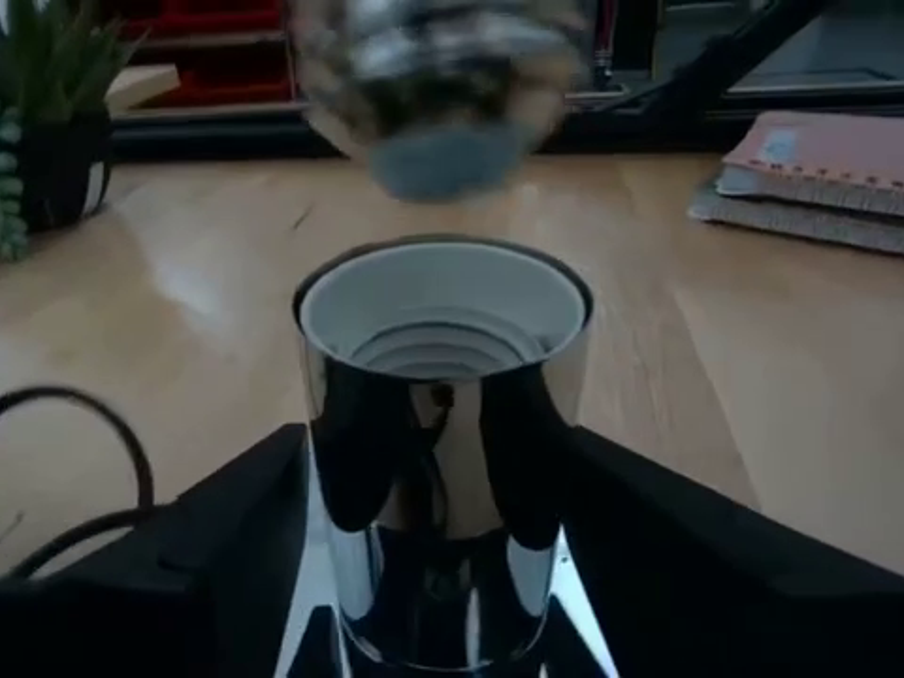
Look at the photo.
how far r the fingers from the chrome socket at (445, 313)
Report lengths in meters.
About 0.028 meters
